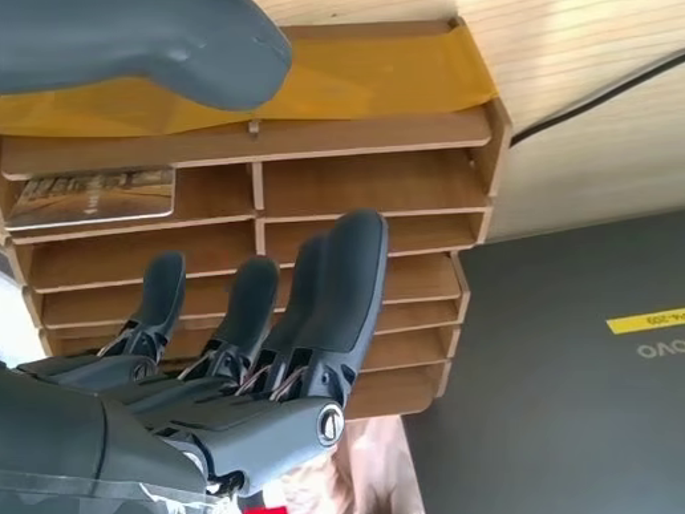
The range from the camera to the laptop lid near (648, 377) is 34.4 cm.
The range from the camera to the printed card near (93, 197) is 18.7 cm.
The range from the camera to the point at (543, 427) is 32.4 cm.
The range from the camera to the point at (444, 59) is 25.0 cm.
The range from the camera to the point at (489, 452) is 31.4 cm.
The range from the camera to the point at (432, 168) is 25.6 cm.
